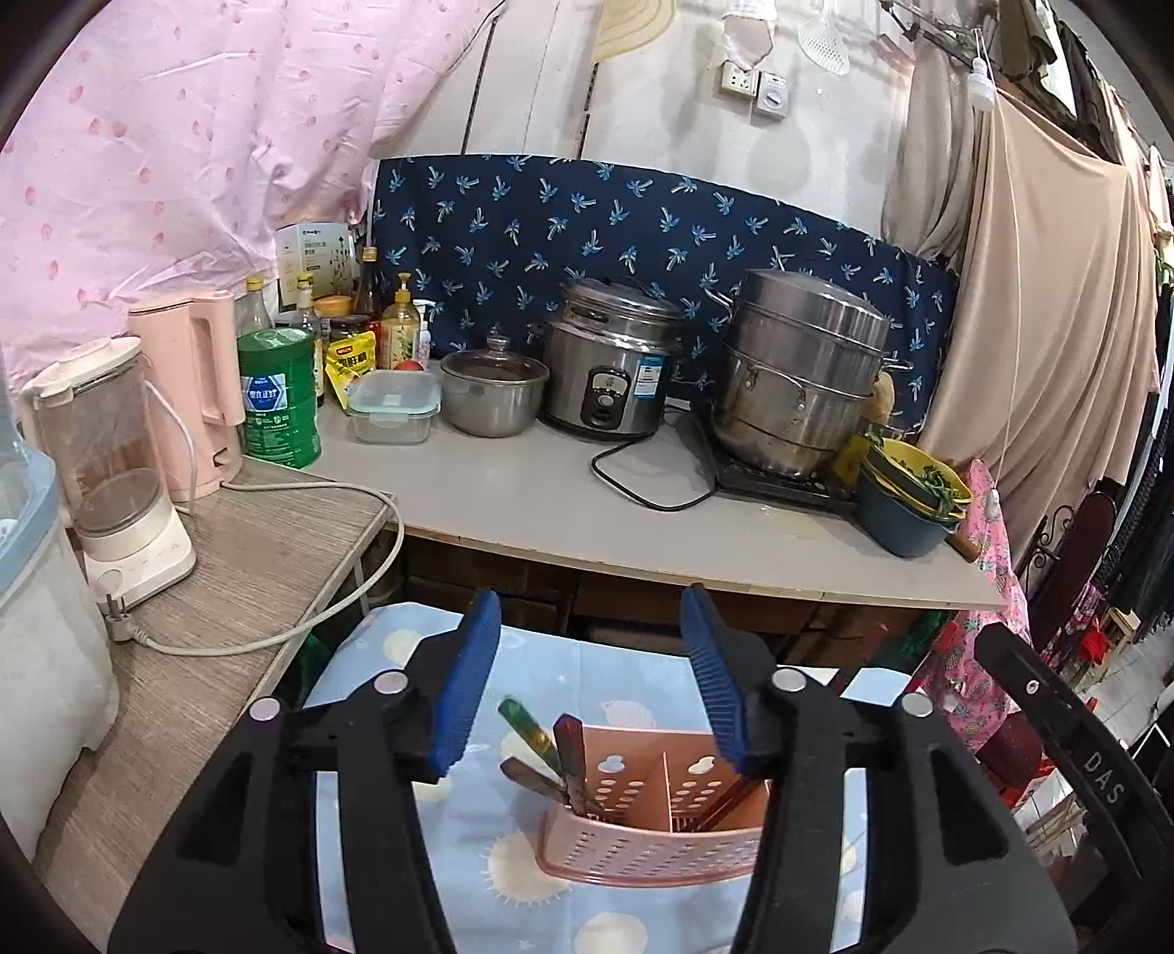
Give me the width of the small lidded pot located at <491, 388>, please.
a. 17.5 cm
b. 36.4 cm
a
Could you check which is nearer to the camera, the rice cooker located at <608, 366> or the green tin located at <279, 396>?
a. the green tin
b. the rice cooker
a
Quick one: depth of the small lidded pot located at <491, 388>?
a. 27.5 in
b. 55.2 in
a
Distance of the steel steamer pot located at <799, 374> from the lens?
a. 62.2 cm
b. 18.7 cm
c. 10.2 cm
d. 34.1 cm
a
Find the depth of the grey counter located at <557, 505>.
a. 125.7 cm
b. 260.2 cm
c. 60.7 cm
c
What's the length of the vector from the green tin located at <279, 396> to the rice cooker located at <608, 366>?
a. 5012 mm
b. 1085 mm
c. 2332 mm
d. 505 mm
d
